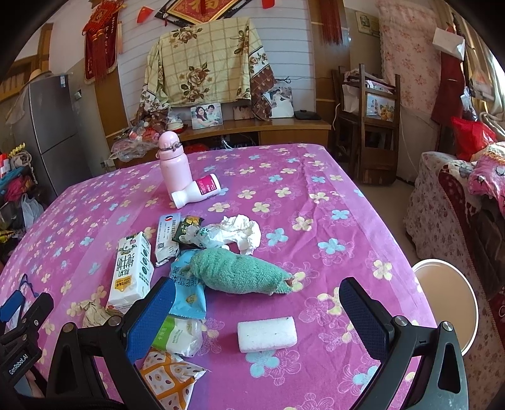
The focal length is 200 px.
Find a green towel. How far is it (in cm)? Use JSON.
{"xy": [225, 271], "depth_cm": 21.2}
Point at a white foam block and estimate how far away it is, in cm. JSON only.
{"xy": [269, 333], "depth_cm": 16.6}
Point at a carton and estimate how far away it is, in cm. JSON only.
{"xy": [134, 269], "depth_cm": 20.6}
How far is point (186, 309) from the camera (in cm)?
20.9
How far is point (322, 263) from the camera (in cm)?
27.4
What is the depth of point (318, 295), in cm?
23.3
